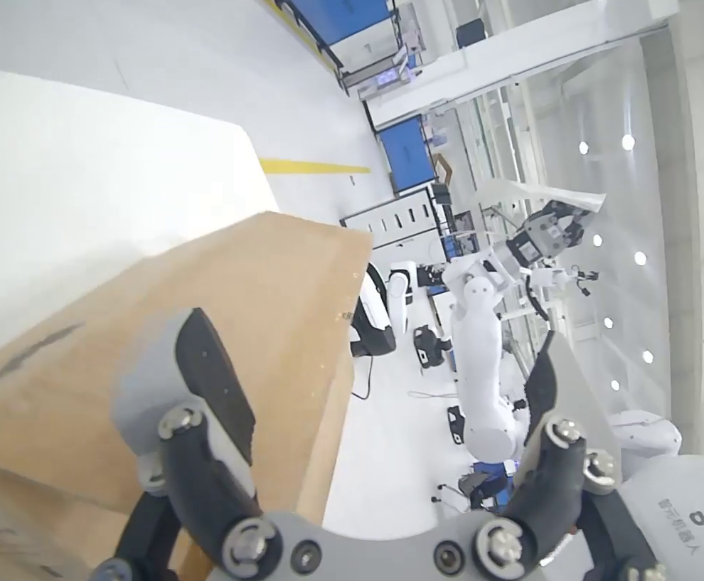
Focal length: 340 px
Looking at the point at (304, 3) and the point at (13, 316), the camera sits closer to the point at (13, 316).
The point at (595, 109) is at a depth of 6.40 m.
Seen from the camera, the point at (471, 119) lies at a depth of 7.23 m.
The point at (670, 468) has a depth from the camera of 0.42 m.
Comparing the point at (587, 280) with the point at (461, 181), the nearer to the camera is the point at (587, 280).
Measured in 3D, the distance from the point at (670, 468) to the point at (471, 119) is 8.10 m.
